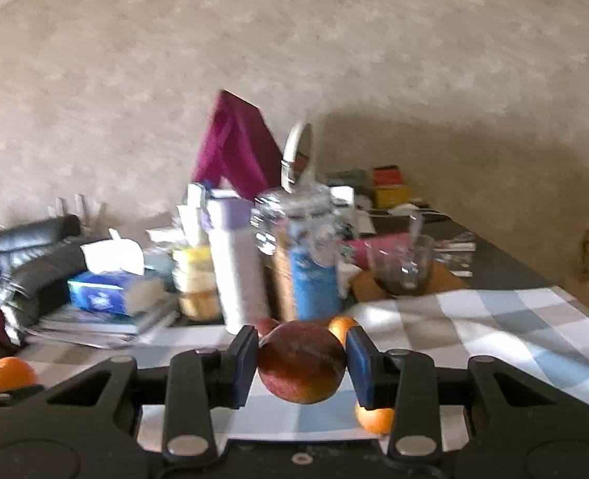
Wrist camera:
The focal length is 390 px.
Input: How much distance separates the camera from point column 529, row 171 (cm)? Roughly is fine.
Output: 149 centimetres
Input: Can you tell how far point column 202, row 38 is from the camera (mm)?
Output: 1543 millimetres
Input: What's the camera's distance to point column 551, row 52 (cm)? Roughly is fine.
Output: 136 centimetres
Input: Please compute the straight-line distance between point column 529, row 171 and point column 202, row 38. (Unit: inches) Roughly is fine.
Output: 62 inches
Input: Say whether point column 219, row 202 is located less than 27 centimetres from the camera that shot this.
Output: no
